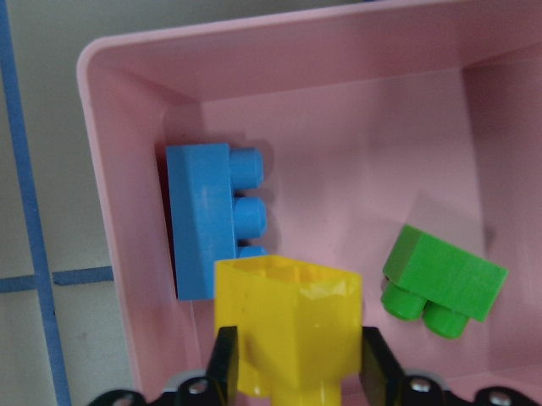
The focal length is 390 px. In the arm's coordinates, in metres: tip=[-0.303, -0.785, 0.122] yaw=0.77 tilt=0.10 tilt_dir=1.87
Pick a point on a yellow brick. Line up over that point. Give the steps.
Yellow brick: pixel (288, 325)
Spot straight below the gripper: (303, 345)
Offset right in the image ≈ -0.008 m
Offset up in the image ≈ 0.018 m
Image right, in the arm's axes = (cos(yaw), sin(yaw)) = (cos(0.77), sin(0.77)) = (0.718, 0.696)
Image up, in the arm's axes = (-sin(yaw), cos(yaw)) = (-0.696, 0.718)
Move = offset right * image right + offset up * image up = -0.008 * (0.718, 0.696) + 0.018 * (-0.696, 0.718) = (-0.018, 0.007) m
New position = tip + move = (-0.303, -0.785) + (-0.018, 0.007) = (-0.321, -0.778) m
Length of the move = sqrt((-0.018)^2 + 0.007^2) = 0.019 m
Lined up before the move (within 0.02 m)? 0.019 < 0.02, so yes
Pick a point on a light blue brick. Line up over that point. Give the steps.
Light blue brick: pixel (204, 220)
Spot straight below the gripper: (303, 345)
Offset right in the image ≈ -0.051 m
Offset up in the image ≈ 0.047 m
Image right, in the arm's axes = (cos(yaw), sin(yaw)) = (cos(0.77), sin(0.77)) = (0.718, 0.696)
Image up, in the arm's axes = (-sin(yaw), cos(yaw)) = (-0.696, 0.718)
Move = offset right * image right + offset up * image up = -0.051 * (0.718, 0.696) + 0.047 * (-0.696, 0.718) = (-0.069, -0.002) m
New position = tip + move = (-0.303, -0.785) + (-0.069, -0.002) = (-0.372, -0.787) m
Length of the move = sqrt((-0.069)^2 + (-0.002)^2) = 0.069 m
Lined up before the move (within 0.02 m)? 0.069 >= 0.02, so no
